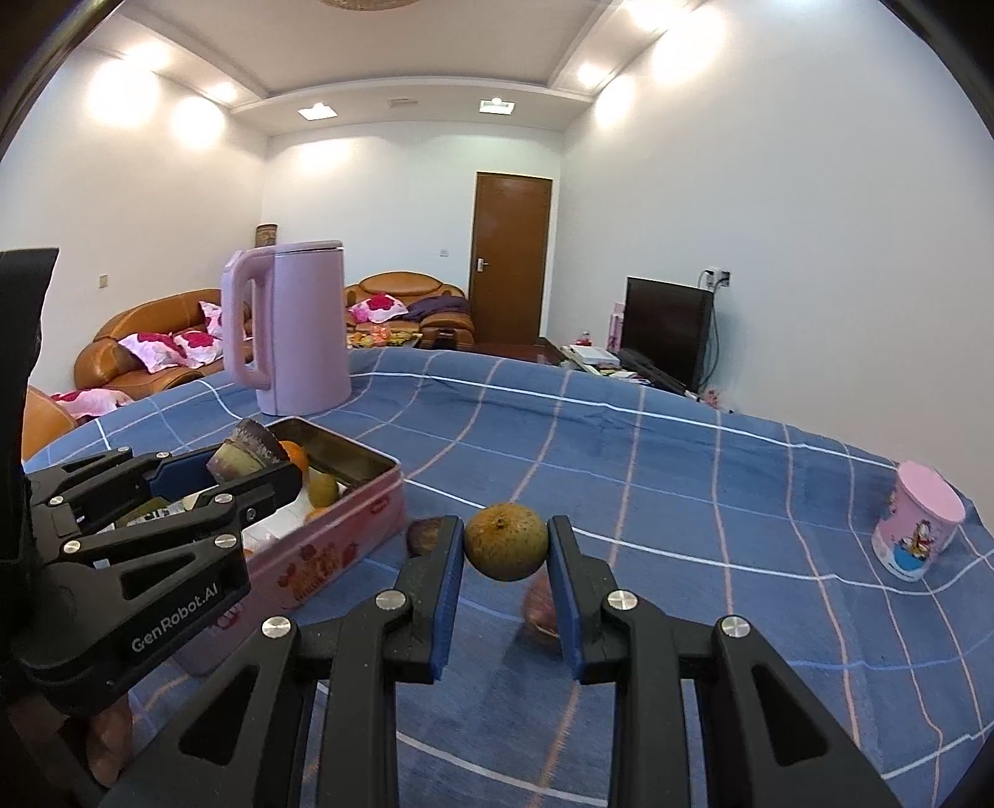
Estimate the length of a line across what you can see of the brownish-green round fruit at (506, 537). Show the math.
Real size ≈ 2.3 cm
Opposite edges: (506, 503), (506, 580)
Size in the image = 580 - 503 = 77 px
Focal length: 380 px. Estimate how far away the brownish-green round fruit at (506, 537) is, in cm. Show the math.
Depth = focal length · real size / size in the image = 380 · 2.3 / 77 = 11.4 cm
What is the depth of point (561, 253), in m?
3.811
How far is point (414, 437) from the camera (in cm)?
40.0
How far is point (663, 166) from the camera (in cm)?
173.4
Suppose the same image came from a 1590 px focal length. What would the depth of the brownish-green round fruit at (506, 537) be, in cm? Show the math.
Depth = focal length · real size / size in the image = 1590 · 2.3 / 77 = 47.5 cm
